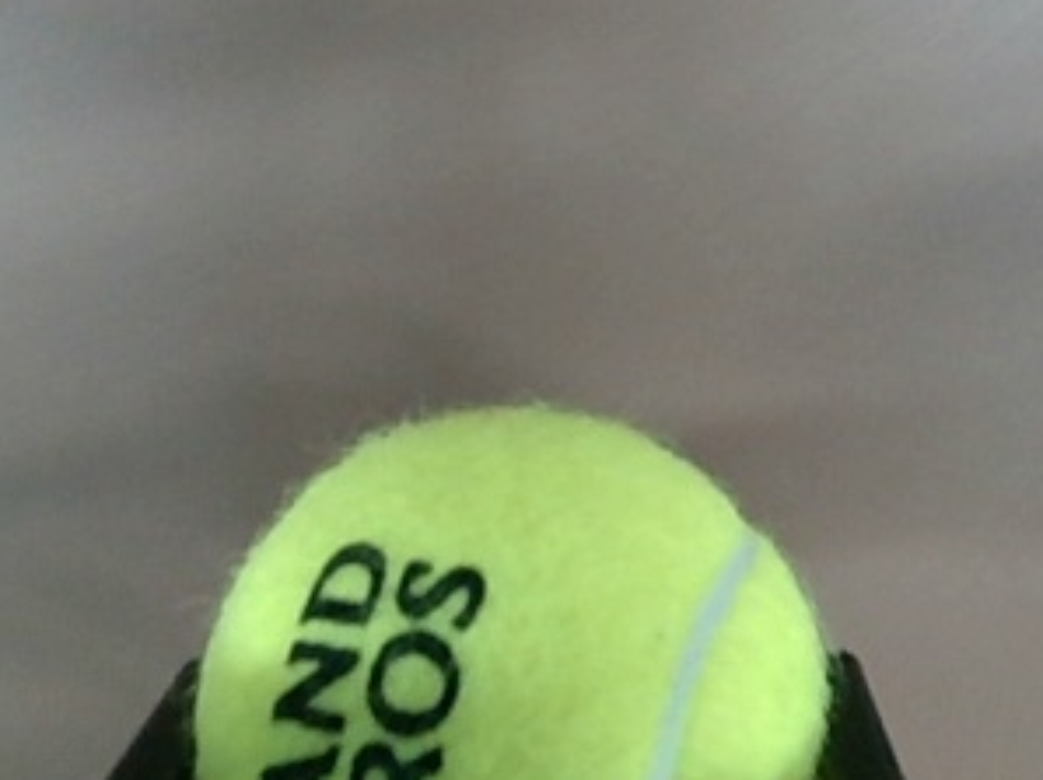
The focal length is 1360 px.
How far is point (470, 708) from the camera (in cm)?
11.1
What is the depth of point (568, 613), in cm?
11.5
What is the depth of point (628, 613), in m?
0.116
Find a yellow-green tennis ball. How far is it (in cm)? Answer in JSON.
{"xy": [512, 683], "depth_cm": 11.2}
